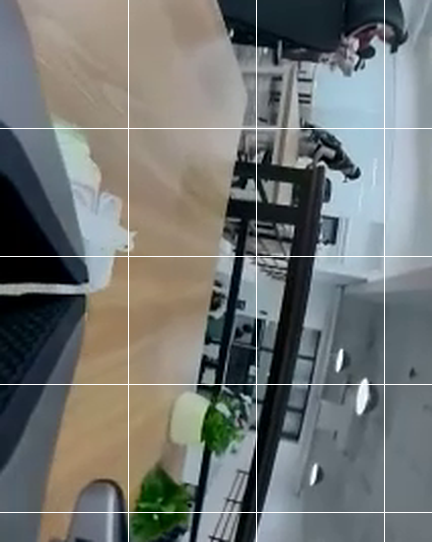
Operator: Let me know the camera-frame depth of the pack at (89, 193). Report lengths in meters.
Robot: In camera coordinates, the pack at (89, 193) has a depth of 0.24 m.
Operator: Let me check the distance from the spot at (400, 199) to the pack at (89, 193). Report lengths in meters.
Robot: Between the spot at (400, 199) and the pack at (89, 193), the distance is 5.76 m.
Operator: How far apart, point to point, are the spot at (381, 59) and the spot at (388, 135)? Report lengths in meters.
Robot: The spot at (381, 59) and the spot at (388, 135) are 1.50 m apart.
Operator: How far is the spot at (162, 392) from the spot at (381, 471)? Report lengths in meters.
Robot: Measured point to point, the spot at (162, 392) and the spot at (381, 471) are 5.79 m apart.
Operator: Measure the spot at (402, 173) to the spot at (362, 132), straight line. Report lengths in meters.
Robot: Measured point to point, the spot at (402, 173) and the spot at (362, 132) are 1.03 m apart.
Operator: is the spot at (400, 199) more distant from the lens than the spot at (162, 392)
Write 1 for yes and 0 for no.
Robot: 1
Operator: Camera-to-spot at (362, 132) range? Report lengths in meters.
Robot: The distance between the lens and the spot at (362, 132) is 4.95 m.
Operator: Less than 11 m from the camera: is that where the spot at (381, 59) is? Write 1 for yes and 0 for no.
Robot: 1
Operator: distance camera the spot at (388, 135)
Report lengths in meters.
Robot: The camera depth at the spot at (388, 135) is 4.77 m.
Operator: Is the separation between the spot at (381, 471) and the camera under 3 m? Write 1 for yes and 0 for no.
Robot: 0
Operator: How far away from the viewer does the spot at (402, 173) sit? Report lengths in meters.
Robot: The camera depth at the spot at (402, 173) is 4.81 m.
